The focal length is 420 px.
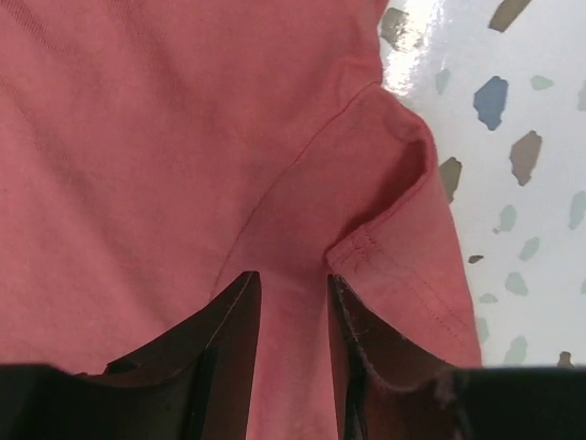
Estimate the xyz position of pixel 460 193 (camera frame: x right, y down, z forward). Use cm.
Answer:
(6.5, -1.0, 15.9)

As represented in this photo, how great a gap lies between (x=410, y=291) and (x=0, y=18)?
0.17 m

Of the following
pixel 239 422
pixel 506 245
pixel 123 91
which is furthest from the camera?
pixel 506 245

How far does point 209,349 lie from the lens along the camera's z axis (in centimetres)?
8.2

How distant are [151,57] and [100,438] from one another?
4.91 inches

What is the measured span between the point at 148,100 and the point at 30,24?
0.04 metres

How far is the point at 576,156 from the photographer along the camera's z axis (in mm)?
153

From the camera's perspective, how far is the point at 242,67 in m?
0.14

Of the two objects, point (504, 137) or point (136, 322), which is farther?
point (136, 322)

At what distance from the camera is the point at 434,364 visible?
0.07m

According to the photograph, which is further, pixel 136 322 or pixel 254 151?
pixel 136 322

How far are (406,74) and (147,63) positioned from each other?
0.287 ft

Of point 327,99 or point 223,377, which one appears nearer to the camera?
point 223,377

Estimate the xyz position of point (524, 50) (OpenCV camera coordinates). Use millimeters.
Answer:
(80, -59, 139)

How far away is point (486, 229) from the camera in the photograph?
0.17 m

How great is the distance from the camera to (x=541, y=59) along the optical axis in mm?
140

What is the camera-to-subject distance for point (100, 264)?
6.66 inches

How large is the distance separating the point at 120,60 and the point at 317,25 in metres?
0.07

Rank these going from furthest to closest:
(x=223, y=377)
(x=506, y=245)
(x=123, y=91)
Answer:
1. (x=506, y=245)
2. (x=123, y=91)
3. (x=223, y=377)

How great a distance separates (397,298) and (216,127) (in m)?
0.10

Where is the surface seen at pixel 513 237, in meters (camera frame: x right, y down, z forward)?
(0.091, 0.007, 0.167)

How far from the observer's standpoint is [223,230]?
164 millimetres

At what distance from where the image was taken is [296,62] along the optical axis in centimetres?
14.0
